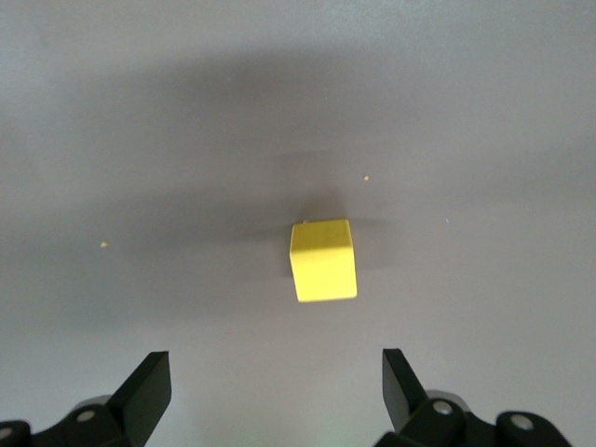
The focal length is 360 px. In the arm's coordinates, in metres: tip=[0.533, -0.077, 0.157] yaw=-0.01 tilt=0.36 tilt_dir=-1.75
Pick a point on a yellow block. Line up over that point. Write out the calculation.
Yellow block: at (321, 249)
Spot straight below the gripper: (297, 208)
Gap right in the image ≈ 0.021 m
Gap up in the image ≈ -0.015 m
Image right, in the arm's axes = (cos(yaw), sin(yaw)) = (cos(-0.01), sin(-0.01)) = (1.000, -0.010)
Image up, in the arm's axes = (-sin(yaw), cos(yaw)) = (0.010, 1.000)
Move = gap right × image right + gap up × image up = 0.021 × (1.000, -0.010) + (-0.015) × (0.010, 1.000) = (0.021, -0.015) m
New position = tip + move = (0.533, -0.077) + (0.021, -0.015) = (0.554, -0.092) m
Length of the move = √(0.021² + (-0.015)²) = 0.026 m
Already lined up (within 0.02 m)? 0.026 ≥ 0.02, so no
